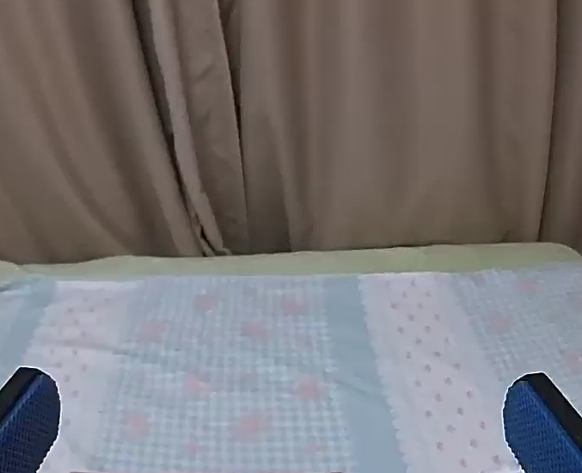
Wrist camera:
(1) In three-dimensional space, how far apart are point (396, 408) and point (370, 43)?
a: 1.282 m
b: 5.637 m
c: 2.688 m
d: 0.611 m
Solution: d
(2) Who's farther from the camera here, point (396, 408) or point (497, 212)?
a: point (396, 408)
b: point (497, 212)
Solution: b
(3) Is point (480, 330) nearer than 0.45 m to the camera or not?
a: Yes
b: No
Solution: b
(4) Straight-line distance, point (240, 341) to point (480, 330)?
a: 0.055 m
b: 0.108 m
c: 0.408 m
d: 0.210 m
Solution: c
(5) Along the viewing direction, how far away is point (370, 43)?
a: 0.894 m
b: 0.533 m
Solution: a
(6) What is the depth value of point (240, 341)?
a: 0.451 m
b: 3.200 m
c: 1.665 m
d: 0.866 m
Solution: d
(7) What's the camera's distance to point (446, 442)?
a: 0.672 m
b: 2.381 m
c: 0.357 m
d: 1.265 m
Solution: a
